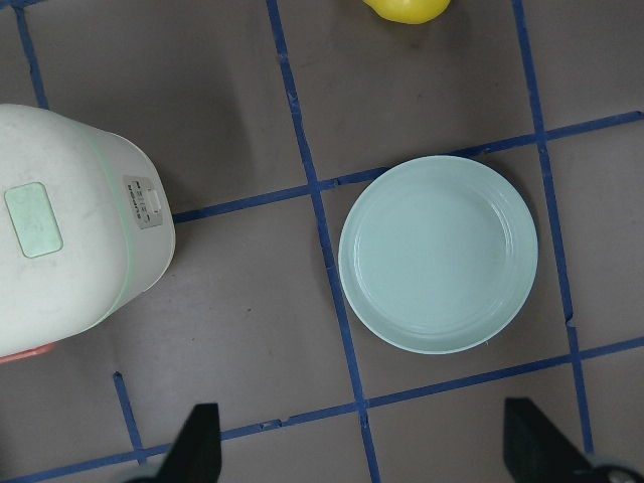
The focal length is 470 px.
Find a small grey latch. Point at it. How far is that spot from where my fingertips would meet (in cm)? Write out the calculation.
Where the fingertips would meet: pixel (358, 410), depth ≈ 16.0 cm
Small grey latch: pixel (144, 201), depth ≈ 38.7 cm
Forward = object depth - fingertip depth = 38.7 - 16.0 = 22.7 cm
Right of the fingertips ≈ -16.0 cm
Down from the fingertips ≈ -9.1 cm
Straight-line distance = √(forward² + right² + down²) = √(22.7² + (-16.0)² + (-9.1)²) = 29.2 cm
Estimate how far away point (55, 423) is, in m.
0.51
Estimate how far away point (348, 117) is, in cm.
47.8
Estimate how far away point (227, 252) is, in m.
0.49
